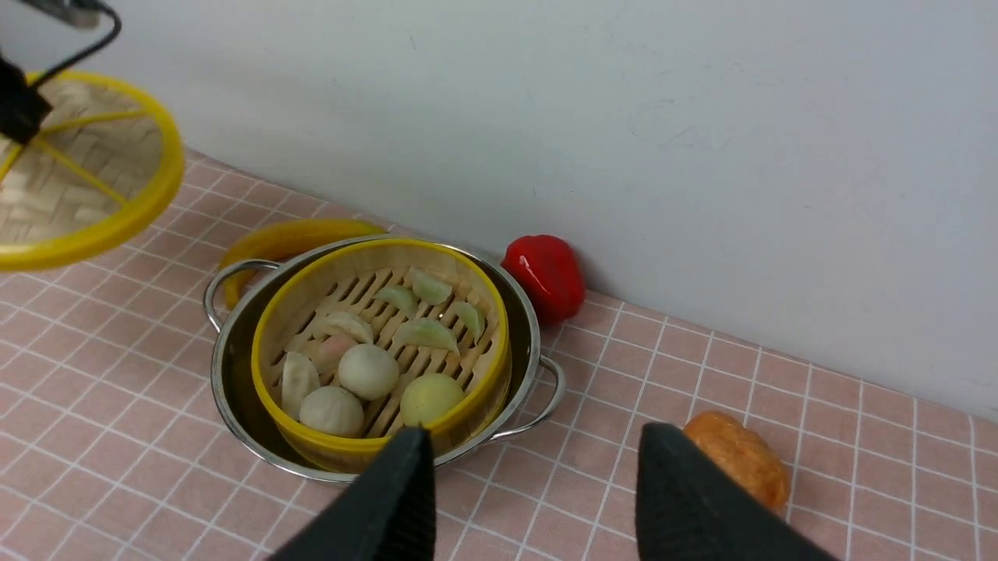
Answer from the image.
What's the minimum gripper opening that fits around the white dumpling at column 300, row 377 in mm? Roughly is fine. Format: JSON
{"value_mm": 30}
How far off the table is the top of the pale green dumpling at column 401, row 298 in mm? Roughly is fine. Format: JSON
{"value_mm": 63}
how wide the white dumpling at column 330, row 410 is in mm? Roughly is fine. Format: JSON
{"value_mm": 49}
